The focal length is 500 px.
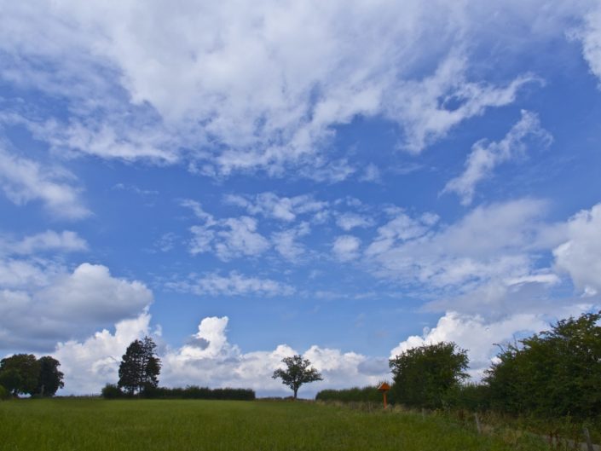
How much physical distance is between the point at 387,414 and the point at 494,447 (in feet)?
35.8

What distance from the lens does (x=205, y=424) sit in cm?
2228

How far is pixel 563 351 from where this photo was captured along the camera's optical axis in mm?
19062

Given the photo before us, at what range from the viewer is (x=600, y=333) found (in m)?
18.0

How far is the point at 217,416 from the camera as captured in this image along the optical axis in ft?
91.0

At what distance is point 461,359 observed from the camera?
3341 centimetres

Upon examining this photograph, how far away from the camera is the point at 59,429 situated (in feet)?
60.5

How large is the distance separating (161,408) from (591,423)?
3076cm

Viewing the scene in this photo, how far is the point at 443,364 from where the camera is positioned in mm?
33156

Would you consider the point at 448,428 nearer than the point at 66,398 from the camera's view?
Yes

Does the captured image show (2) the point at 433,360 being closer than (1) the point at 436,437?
No

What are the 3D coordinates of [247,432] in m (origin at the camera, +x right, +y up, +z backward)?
(-2.01, -7.89, -18.95)

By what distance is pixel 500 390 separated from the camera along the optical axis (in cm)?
2362

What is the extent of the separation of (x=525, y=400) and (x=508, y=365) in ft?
7.86

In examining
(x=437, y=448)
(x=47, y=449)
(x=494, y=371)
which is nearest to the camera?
(x=47, y=449)

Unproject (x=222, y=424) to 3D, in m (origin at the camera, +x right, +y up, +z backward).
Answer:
(-3.44, -8.74, -21.80)

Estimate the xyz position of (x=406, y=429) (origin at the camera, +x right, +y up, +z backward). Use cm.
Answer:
(433, -834, -2036)

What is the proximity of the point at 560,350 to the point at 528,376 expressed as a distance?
1996 mm

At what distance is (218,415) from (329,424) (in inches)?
347

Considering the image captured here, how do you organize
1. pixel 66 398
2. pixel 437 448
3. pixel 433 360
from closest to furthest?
pixel 437 448, pixel 433 360, pixel 66 398

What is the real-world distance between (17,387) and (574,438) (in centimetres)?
7876

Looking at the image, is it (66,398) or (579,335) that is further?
(66,398)

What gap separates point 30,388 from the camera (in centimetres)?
7831
